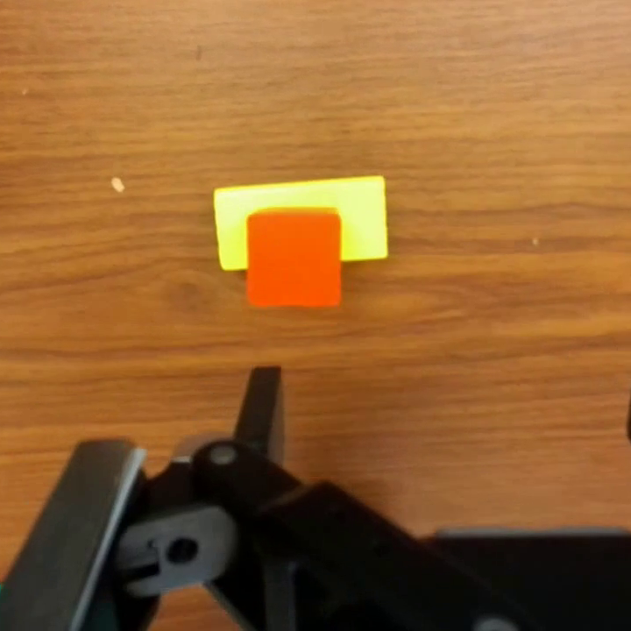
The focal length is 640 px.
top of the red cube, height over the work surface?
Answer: 5.1 centimetres
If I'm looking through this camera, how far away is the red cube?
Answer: 20.6 centimetres
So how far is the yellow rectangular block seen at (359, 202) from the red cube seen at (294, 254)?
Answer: 3.5 centimetres
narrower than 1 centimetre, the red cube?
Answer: no
